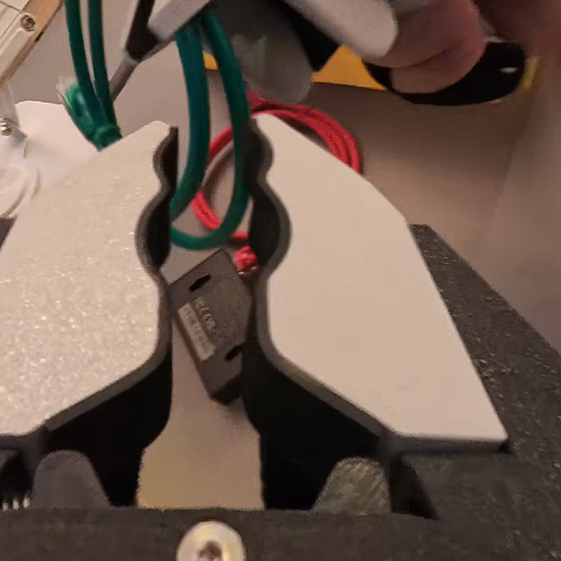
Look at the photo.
distance the spot at pixel [430, 65] and the spot at pixel [21, 502]
I need it in centimeters. Number only.
18.9
i need the depth for the spot at pixel [418, 505]
I need it in centimeters. Number only.
6.8
Is it the spot at pixel [231, 414] or the spot at pixel [390, 229] that's farther from the camera?
spot at pixel [231, 414]
Has the spot at pixel [284, 450] got more than 10 cm of space between it and the camera? Return a boolean.
False
How far is the spot at pixel [21, 502] from where the picture was taken in centimeters? Number only.
6.7
I'm trying to figure out if the spot at pixel [268, 330] or the spot at pixel [430, 65] is closer to the camera. Which?
spot at pixel [268, 330]
